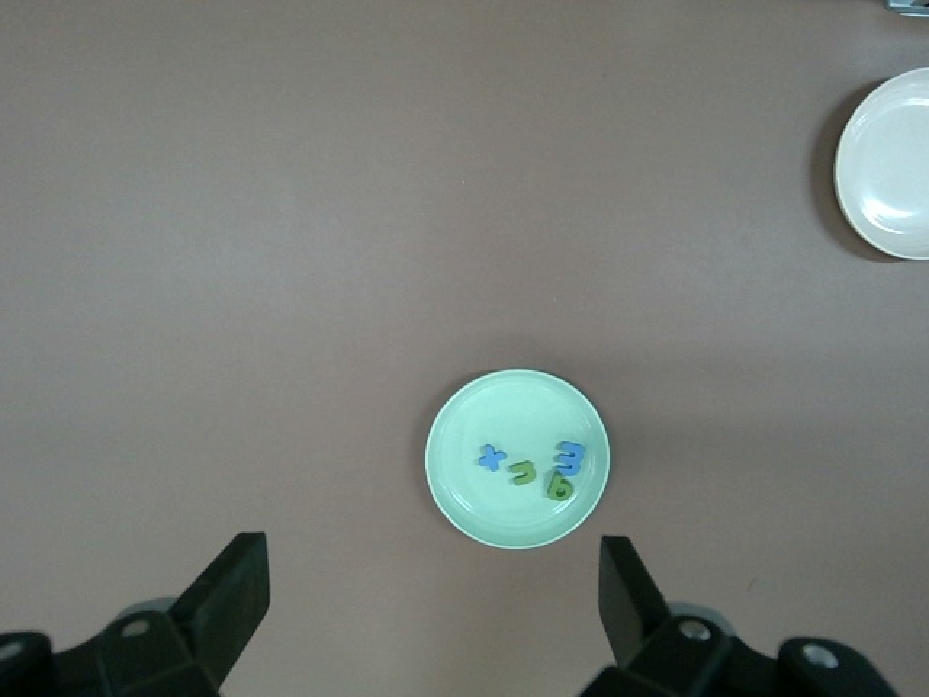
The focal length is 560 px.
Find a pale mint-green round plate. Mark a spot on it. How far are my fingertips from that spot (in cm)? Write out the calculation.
Where the fingertips would meet: at (433, 567), depth: about 16.4 cm
Pale mint-green round plate: at (520, 413), depth: about 62.7 cm
Ahead = object depth - fingertip depth = 62.7 - 16.4 = 46.3 cm
Right of the fingertips: about 6.7 cm
Down from the fingertips: about 0.3 cm
Total distance = sqrt(ahead^2 + right^2 + down^2) = sqrt(46.3^2 + 6.7^2 + 0.3^2) = 46.8 cm
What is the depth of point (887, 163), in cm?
60.5
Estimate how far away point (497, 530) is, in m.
0.631
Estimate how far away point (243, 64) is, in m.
0.587
